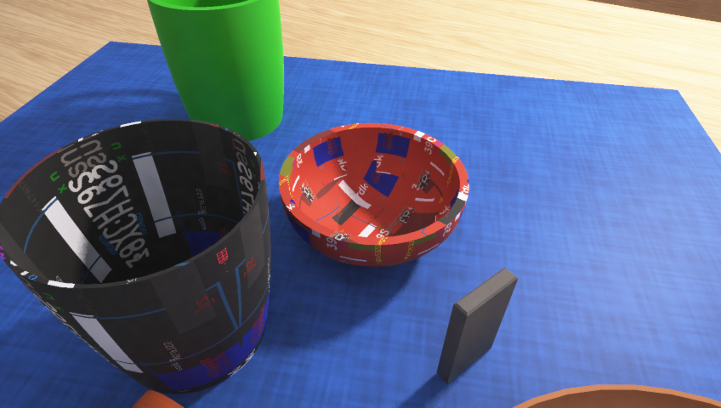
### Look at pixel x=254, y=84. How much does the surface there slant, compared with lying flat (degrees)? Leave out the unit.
87

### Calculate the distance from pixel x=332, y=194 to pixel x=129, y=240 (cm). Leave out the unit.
11.3

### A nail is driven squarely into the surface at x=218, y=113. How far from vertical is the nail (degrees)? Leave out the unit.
84

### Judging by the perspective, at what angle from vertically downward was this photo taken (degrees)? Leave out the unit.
47

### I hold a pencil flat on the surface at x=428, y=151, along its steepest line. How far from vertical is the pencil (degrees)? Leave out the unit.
5

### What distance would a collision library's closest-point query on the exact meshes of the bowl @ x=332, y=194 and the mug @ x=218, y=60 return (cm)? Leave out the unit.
6.6

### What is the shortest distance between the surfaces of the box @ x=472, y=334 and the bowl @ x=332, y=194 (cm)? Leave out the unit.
3.8

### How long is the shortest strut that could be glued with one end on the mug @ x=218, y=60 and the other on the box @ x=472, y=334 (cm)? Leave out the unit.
20.3

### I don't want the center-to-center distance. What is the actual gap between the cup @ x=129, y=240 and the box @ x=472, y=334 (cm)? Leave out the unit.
7.3

